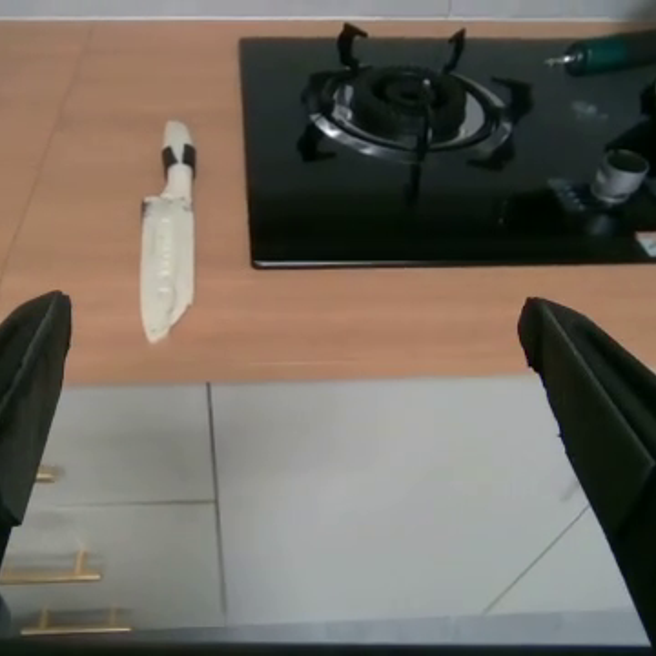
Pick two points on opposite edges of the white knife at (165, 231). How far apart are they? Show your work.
Actual size ~ 4.2 cm
Edge pixels: (143, 231), (194, 231)
Size in the image = 194 - 143 = 51 px
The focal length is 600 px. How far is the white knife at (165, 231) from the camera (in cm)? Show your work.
Distance from the camera = focal length * actual size / size in the image = 600 * 4.2 / 51 = 49.4 cm
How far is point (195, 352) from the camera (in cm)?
42.4
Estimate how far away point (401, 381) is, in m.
0.464
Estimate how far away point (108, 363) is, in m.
0.417
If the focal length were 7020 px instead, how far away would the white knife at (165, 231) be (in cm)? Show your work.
Distance from the camera = focal length * actual size / size in the image = 7020 * 4.2 / 51 = 578.1 cm
